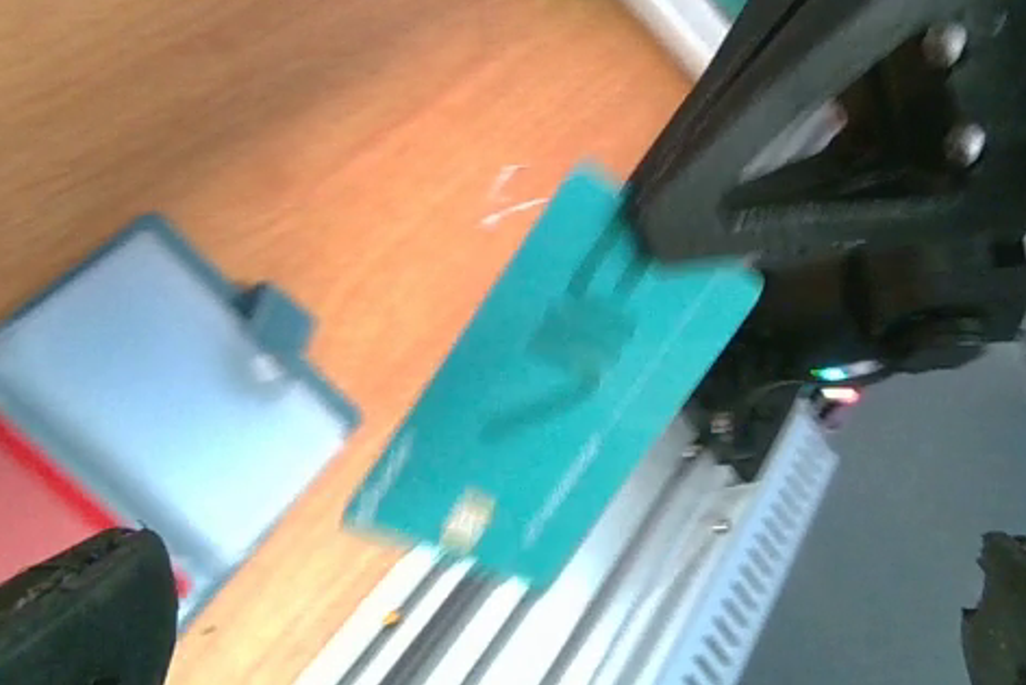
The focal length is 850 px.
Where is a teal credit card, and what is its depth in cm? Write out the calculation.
Location: (592, 340)
Endpoints: (452, 553), (648, 257)
Size in pixels = sqrt((648 - 452)^2 + (553 - 257)^2) = 355 px
Real size: about 7.3 cm
Distance from the camera = focal length * real size / size in pixels = 850 * 7.3 / 355 = 17.5 cm
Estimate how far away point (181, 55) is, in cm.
31.1
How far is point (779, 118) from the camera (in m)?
0.153
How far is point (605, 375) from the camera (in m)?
0.174
